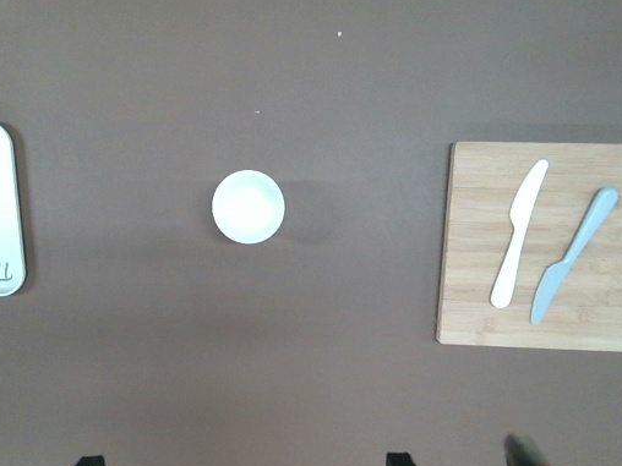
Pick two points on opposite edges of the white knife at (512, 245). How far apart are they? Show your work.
True size ~ 16.6 cm
Edge pixels: (496, 306), (535, 164)
Apparent size = sqrt((535 - 496)**2 + (306 - 164)**2) = 147 px
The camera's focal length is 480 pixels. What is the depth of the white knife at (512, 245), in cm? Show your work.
Depth = focal length * true size / apparent size = 480 * 16.6 / 147 = 54.2 cm
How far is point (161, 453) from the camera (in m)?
0.637
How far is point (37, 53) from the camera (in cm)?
56.5
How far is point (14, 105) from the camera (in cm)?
57.7
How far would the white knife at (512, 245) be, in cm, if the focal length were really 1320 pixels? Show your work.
Depth = focal length * true size / apparent size = 1320 * 16.6 / 147 = 149.1 cm
